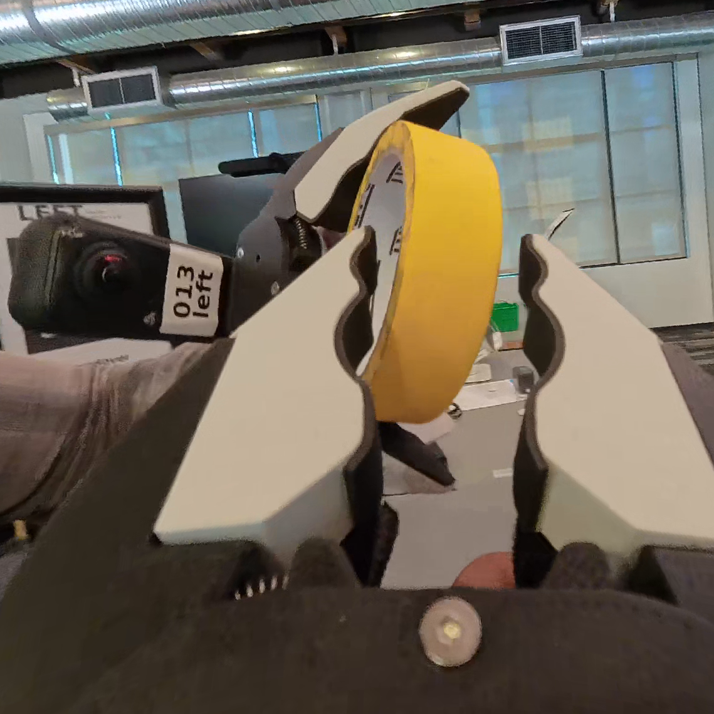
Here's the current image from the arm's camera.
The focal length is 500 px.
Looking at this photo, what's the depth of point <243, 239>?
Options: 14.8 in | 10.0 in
10.0 in
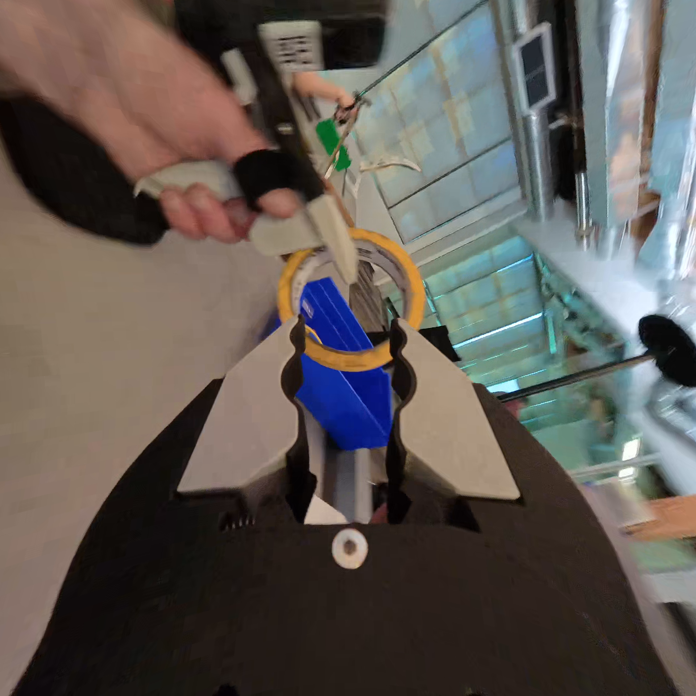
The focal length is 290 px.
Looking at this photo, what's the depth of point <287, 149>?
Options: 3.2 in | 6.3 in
6.3 in
